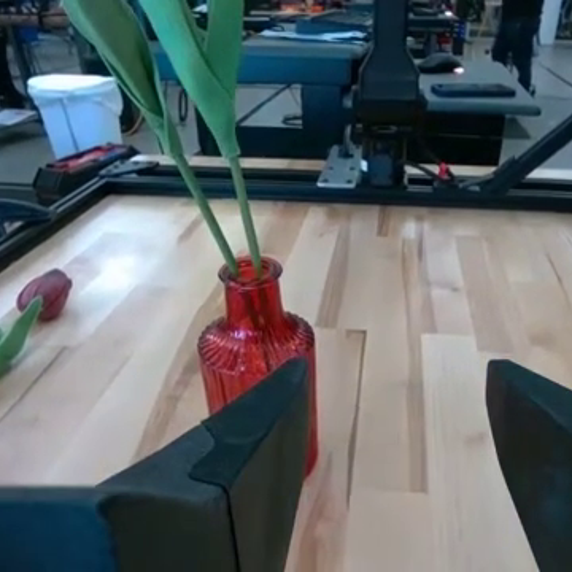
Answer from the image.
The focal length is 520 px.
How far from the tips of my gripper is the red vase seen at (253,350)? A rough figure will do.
About 15 cm from the red vase seen at (253,350).
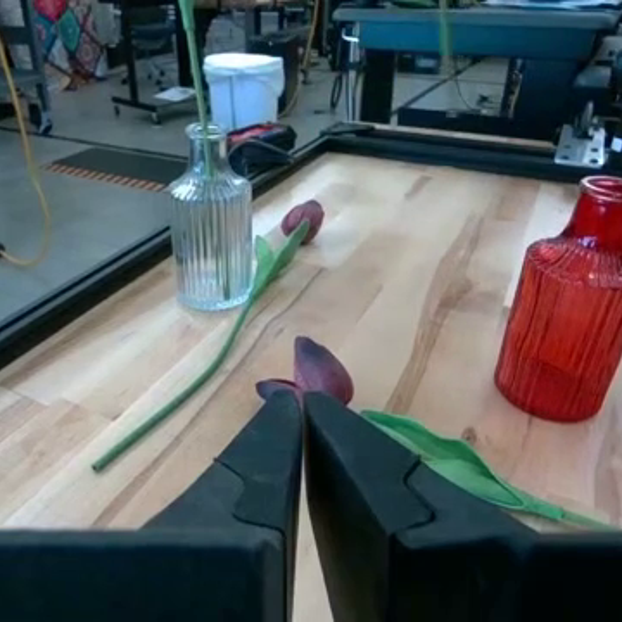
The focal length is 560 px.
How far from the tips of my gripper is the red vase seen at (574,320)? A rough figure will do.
About 24 cm from the red vase seen at (574,320).
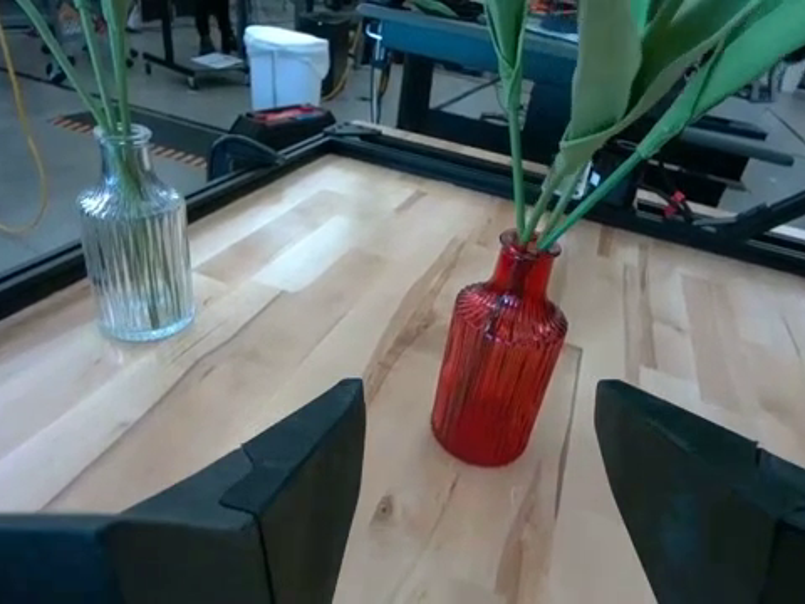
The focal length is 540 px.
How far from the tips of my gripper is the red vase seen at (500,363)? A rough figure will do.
About 16 cm from the red vase seen at (500,363).
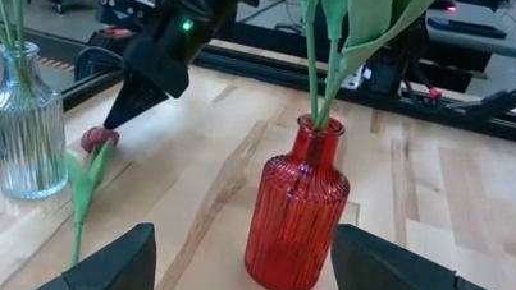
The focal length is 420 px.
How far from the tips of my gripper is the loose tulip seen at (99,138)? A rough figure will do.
About 35 cm from the loose tulip seen at (99,138).
